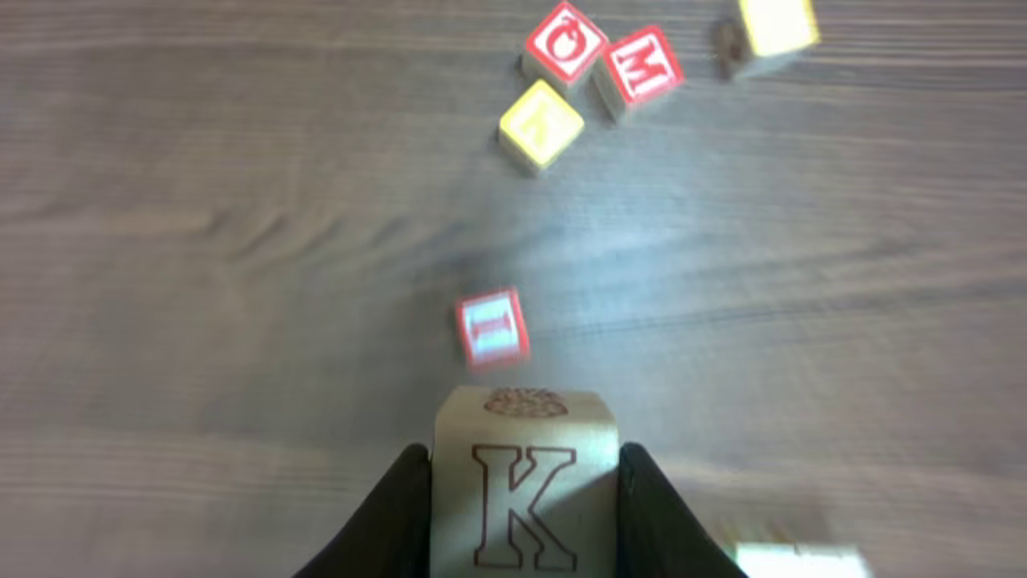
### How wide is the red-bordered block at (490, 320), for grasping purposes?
~3.1 centimeters

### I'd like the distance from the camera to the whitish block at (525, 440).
~8.4 centimeters

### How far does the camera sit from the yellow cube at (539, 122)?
~24.5 centimeters

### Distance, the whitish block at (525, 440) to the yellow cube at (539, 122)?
~19.1 centimeters

